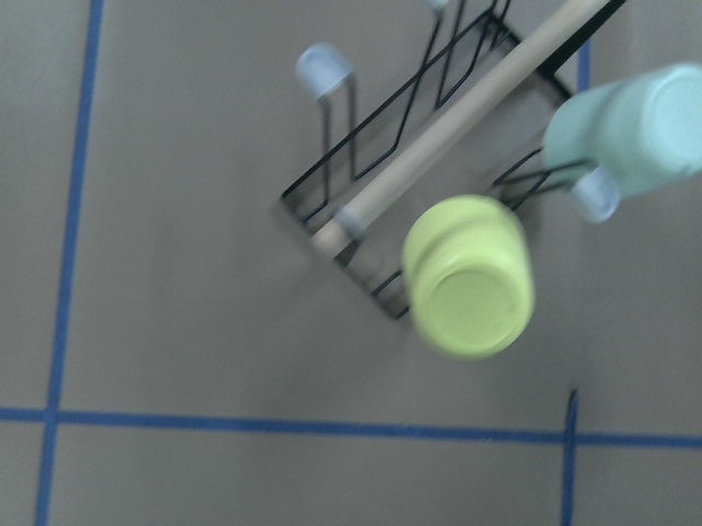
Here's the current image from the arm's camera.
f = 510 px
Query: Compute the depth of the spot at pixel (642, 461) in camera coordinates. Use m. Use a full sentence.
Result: Measured from the camera, the spot at pixel (642, 461) is 0.408 metres away.
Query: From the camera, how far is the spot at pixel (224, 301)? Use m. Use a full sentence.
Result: The z-distance from the camera to the spot at pixel (224, 301) is 0.397 metres.
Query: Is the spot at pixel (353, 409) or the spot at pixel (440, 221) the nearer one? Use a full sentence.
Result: From the camera's viewpoint, the closer of the spot at pixel (353, 409) and the spot at pixel (440, 221) is the spot at pixel (440, 221).
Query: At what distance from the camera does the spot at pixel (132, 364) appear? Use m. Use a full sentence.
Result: The z-distance from the camera to the spot at pixel (132, 364) is 0.390 metres.
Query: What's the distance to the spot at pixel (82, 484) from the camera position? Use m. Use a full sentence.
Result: The estimated depth of the spot at pixel (82, 484) from the camera is 0.383 metres.
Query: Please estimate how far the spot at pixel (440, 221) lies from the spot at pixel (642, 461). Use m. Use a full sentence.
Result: The estimated distance from the spot at pixel (642, 461) to the spot at pixel (440, 221) is 0.282 metres.
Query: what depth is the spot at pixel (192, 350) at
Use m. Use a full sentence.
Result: From where the picture was taken, the spot at pixel (192, 350) is about 0.393 metres away.
